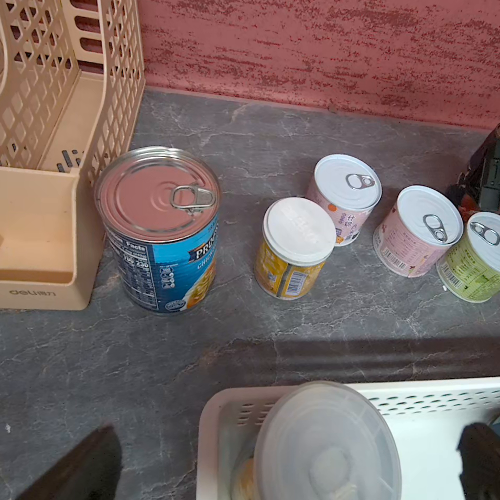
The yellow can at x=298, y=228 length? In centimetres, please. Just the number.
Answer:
9.3
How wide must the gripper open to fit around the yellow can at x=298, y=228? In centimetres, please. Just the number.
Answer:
5.9
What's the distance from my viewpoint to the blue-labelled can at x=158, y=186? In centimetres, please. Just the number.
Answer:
26.2
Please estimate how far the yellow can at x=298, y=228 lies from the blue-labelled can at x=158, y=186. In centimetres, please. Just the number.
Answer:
11.9
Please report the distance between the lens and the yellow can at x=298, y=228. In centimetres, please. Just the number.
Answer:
31.1
